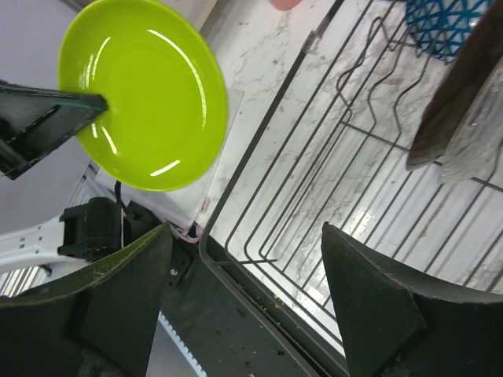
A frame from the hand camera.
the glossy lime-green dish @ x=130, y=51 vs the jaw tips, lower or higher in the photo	higher
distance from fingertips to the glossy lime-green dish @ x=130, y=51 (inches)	7.3
